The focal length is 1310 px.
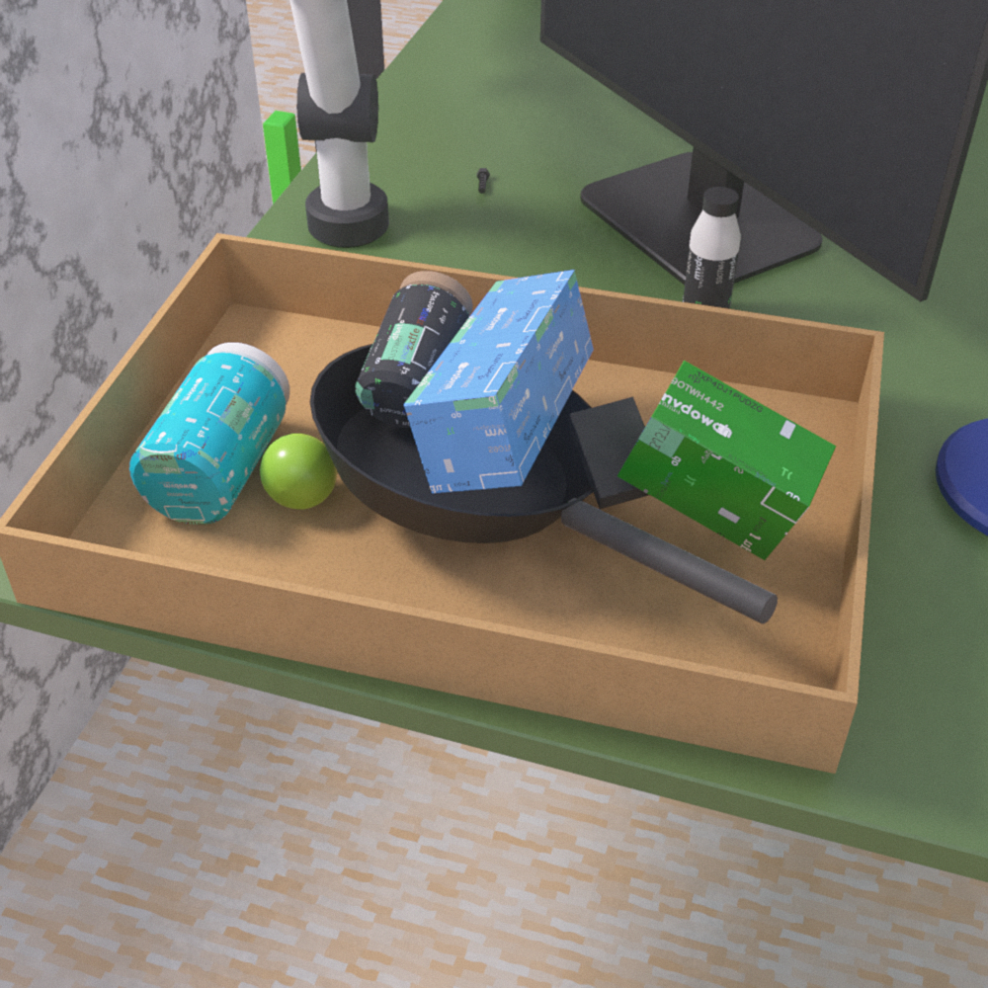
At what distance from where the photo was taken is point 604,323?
1.158 m

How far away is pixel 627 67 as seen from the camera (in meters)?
1.365

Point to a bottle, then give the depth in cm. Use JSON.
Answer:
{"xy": [713, 251], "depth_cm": 116.8}

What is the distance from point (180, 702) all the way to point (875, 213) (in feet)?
4.200

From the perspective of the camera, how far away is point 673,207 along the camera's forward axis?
1.365m

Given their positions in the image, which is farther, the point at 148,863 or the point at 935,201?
the point at 148,863

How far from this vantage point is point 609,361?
118.4 cm

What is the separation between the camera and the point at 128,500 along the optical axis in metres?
1.054

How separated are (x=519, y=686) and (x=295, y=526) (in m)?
0.246

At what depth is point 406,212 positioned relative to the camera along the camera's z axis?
1376 millimetres

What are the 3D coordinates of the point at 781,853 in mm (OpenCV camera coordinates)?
(389, 487, 1784)

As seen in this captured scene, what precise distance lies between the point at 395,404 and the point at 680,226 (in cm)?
45.7

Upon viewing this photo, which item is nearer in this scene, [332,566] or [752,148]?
[332,566]

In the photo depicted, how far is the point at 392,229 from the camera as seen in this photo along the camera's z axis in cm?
135.2

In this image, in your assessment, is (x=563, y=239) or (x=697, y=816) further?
(x=697, y=816)

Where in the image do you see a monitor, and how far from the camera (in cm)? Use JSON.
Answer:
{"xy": [789, 122], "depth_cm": 118.3}

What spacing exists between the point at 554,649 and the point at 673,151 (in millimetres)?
797

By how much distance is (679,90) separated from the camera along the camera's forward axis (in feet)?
4.280

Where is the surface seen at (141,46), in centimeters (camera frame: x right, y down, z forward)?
(-45.4, -57.7, 169.6)
